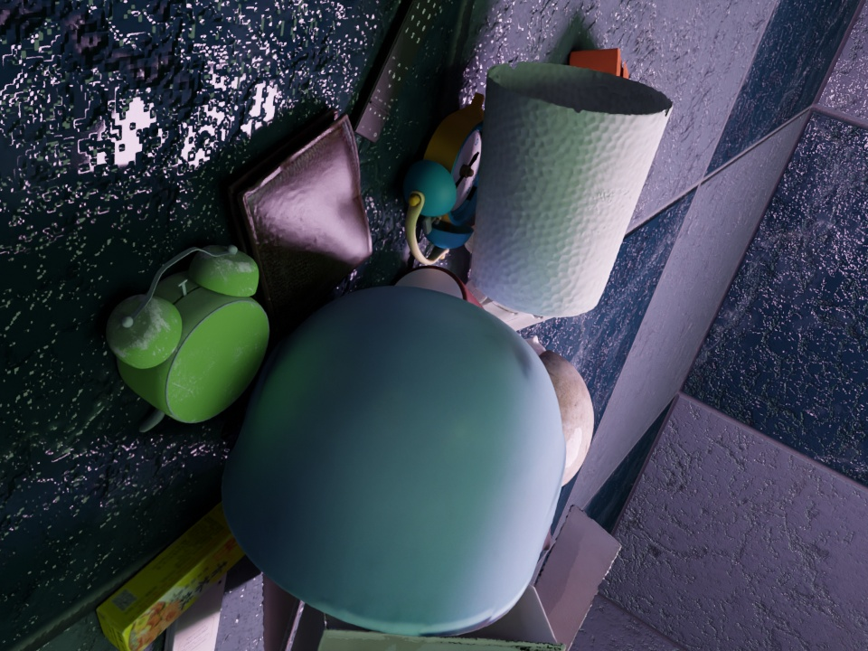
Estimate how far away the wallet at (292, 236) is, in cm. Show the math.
Edges: (334, 110), (276, 335)
Actual span ≈ 14.5 cm
Span in the image = √((334 - 276)² + (335 - 110)²) = 232 px
Focal length ≈ 830 px
Depth = focal length · actual span / span in the image = 830 · 14.5 / 232 = 51.9 cm
